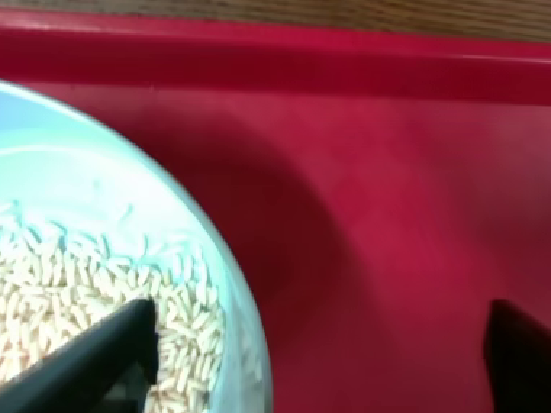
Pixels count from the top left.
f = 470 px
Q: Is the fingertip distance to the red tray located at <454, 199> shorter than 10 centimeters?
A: yes
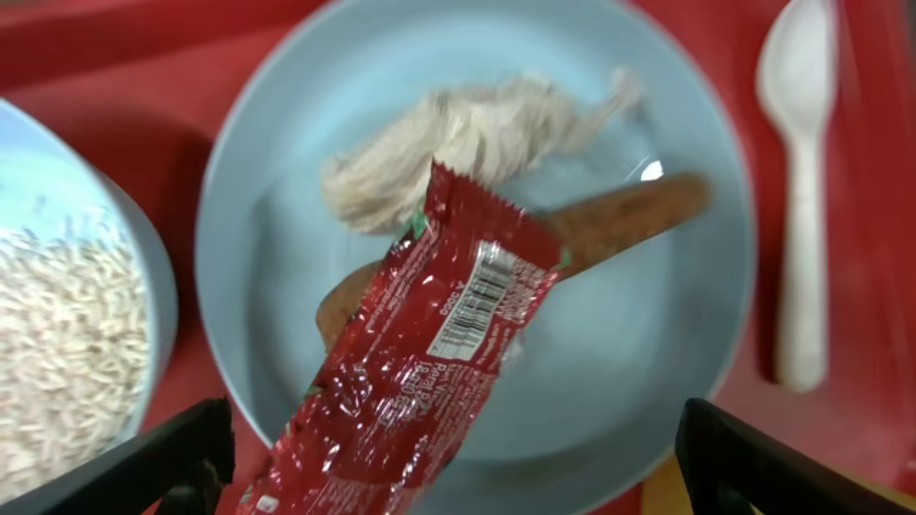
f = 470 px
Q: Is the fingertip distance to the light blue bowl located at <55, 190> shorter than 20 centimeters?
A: yes
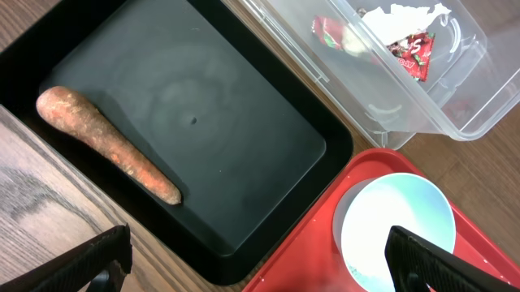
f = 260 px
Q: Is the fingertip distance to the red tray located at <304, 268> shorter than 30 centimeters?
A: yes
